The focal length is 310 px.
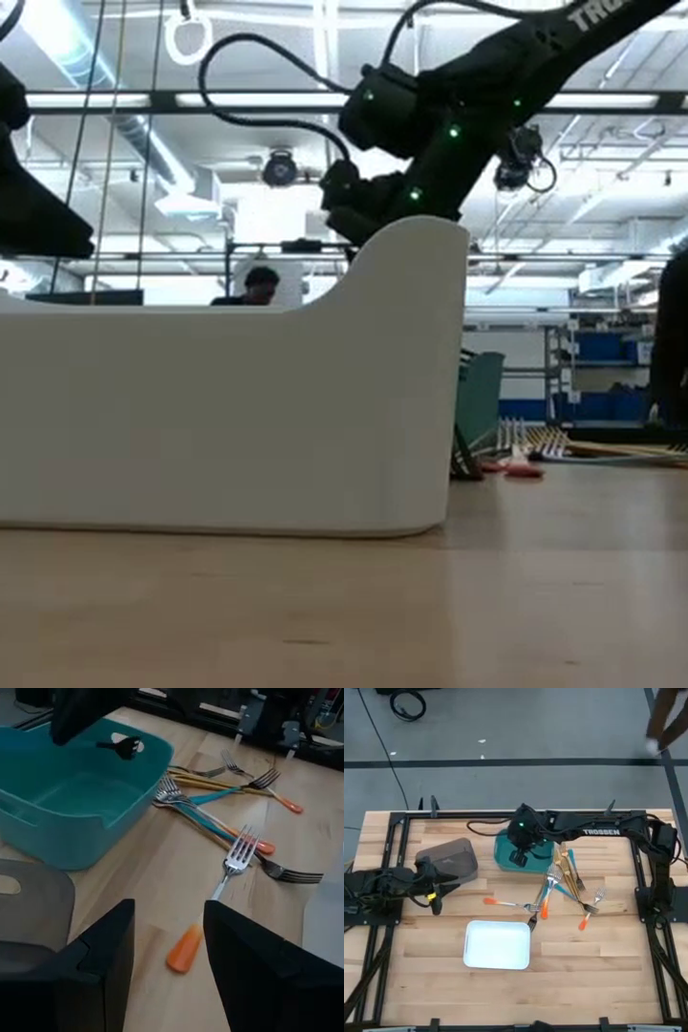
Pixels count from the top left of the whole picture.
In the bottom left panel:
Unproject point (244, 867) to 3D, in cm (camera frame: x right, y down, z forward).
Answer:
(8.0, 0.8, 36.2)

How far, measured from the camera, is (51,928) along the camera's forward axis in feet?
0.751

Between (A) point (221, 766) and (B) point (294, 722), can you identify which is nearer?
(A) point (221, 766)

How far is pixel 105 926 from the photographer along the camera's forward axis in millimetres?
80

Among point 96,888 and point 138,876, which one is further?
point 138,876

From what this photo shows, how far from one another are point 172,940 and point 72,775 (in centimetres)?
27.0

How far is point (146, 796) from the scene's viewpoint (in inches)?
13.31

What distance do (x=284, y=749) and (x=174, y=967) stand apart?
543 millimetres

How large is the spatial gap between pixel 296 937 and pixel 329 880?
2.50 inches

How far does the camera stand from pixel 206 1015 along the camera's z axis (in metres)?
0.233

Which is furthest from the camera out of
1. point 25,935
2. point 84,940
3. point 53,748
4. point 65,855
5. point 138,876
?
point 53,748

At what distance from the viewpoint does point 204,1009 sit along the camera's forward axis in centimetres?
23.7

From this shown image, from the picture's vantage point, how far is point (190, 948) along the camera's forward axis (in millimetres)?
269

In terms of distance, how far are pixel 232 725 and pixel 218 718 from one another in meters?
0.043

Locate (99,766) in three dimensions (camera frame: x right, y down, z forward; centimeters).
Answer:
(-10.3, -13.2, 43.3)

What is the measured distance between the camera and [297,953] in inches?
2.77

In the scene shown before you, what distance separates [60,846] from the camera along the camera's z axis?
272 mm
